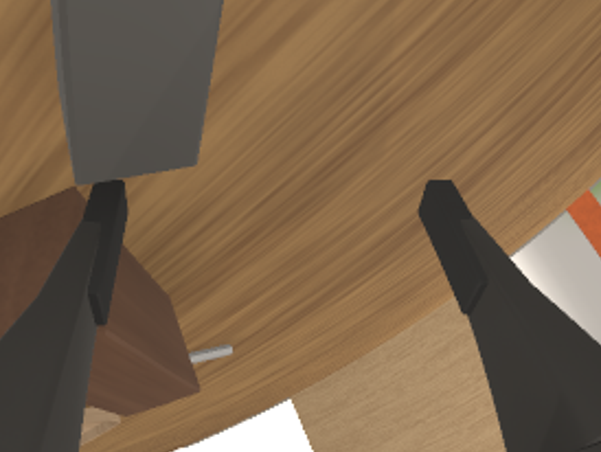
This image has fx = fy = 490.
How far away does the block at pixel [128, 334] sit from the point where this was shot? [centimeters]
Maybe 13.3 centimeters.
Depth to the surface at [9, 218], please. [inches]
The depth is 5.2 inches.
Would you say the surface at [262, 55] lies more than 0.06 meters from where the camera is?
Yep.
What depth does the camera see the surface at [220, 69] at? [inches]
It's 5.0 inches away.
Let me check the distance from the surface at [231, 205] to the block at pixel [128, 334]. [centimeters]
Roughly 6.8 centimeters.
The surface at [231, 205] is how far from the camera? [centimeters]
About 18.4 centimeters from the camera.
